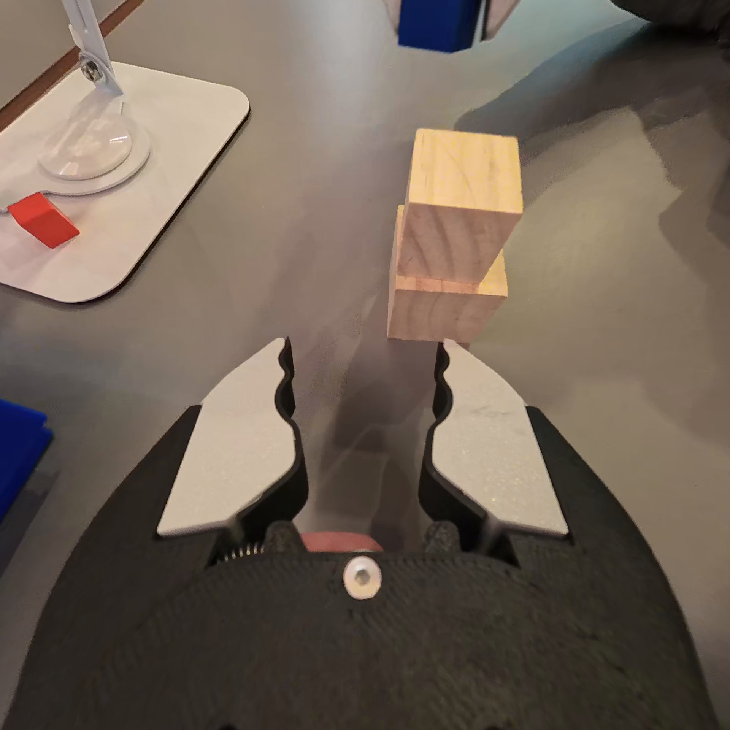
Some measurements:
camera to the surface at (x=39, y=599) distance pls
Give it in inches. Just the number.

5.3

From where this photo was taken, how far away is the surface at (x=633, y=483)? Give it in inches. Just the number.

6.1

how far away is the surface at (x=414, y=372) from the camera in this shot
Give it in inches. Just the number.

6.9

